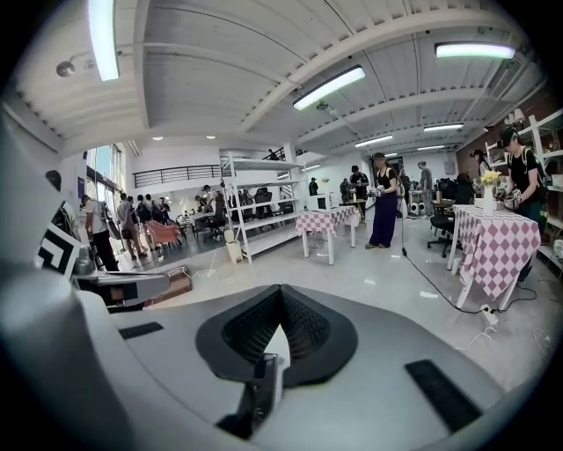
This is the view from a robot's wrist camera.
Q: Depth comparison between the point at (274, 108) and the point at (230, 288): which is farther? Answer in a sentence.
A: The point at (274, 108) is deeper.
Q: What's the depth of the point at (203, 123) in this frame, in m? Roughly is fine. Answer in a sentence.
A: It's roughly 2.1 m from the lens.
Q: Please give distance of the point at (326, 280) from the point at (314, 277). (in m) Roughly is fine. Tell me briefly.
A: About 0.2 m.
Q: Which one's further back, the point at (252, 161) or the point at (314, 277)? Answer in a sentence.
A: The point at (252, 161) is deeper.
Q: the point at (326, 280) further than 2 m from cam
A: no
Q: How far are the point at (252, 161) and the point at (230, 288) from each other, in m? Roughly is fine. Tell me briefly.
A: ~2.2 m
